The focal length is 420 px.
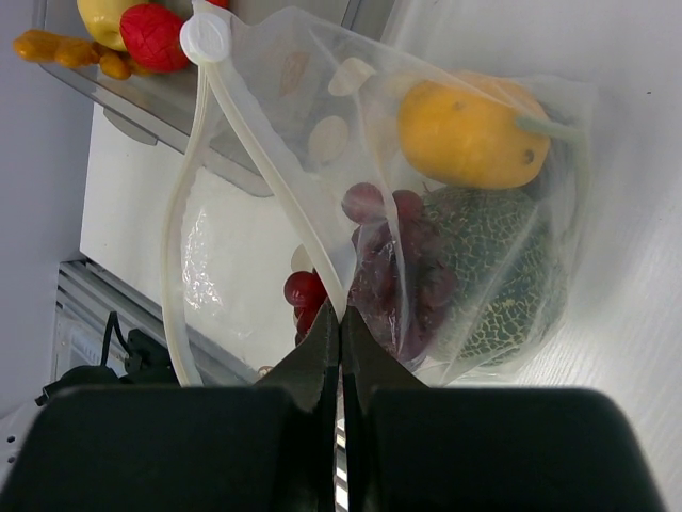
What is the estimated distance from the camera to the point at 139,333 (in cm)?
57.1

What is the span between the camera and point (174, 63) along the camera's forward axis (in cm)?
43.3

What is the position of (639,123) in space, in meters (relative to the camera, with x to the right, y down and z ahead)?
(0.192, -0.090, 0.269)

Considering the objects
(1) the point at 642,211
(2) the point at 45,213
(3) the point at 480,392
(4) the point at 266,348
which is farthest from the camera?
(2) the point at 45,213

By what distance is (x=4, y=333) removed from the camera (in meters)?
0.651

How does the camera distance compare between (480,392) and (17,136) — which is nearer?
(480,392)

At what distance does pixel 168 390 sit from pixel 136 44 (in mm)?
480

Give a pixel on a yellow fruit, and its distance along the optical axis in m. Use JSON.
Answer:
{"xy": [469, 133], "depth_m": 0.223}

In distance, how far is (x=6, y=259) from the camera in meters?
0.613

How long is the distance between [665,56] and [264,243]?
0.359 meters

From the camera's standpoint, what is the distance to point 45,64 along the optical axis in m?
0.450

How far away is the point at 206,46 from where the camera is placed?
0.137 meters

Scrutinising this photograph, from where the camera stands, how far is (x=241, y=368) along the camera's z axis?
487 millimetres

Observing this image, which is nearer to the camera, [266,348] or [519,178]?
[519,178]

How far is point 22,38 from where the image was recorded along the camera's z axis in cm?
41.0

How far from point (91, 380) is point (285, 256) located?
246 mm

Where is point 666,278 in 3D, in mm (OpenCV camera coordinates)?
(211, 12, 271)

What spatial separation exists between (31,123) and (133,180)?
0.573 ft

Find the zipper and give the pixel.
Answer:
(261, 149)
